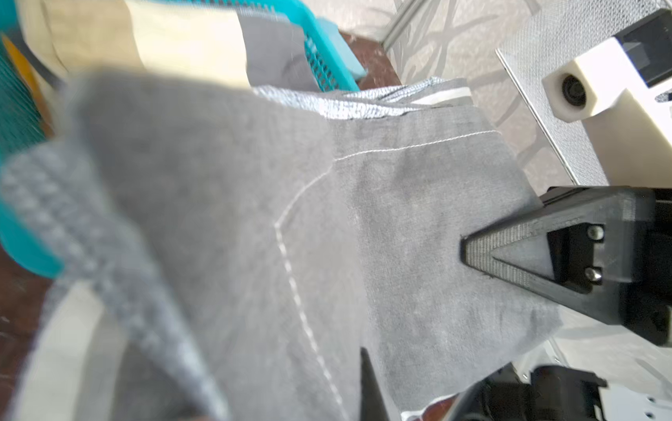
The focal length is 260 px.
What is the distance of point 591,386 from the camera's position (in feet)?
1.05

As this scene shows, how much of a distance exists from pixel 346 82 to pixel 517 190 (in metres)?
0.27

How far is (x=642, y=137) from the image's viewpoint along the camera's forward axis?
0.14 metres

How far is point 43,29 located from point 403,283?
31.4 centimetres

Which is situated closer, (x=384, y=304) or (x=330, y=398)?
(x=330, y=398)

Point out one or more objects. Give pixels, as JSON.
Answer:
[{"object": "pillowcase", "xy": [135, 206]}]

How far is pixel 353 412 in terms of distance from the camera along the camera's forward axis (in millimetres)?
65

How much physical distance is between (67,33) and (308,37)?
26.6 centimetres

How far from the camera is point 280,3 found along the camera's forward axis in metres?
0.37

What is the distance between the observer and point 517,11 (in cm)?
55.6

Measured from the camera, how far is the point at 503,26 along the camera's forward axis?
0.58 m

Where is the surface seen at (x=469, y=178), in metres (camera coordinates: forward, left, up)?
(0.167, -0.085, 0.019)

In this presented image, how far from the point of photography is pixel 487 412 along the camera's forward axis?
38.8cm

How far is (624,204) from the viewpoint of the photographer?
0.13m

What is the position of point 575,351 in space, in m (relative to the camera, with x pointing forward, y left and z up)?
(0.591, -0.547, -0.301)

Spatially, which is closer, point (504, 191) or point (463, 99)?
point (504, 191)

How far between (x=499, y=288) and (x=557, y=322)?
0.164 feet

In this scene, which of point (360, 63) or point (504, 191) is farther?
point (360, 63)
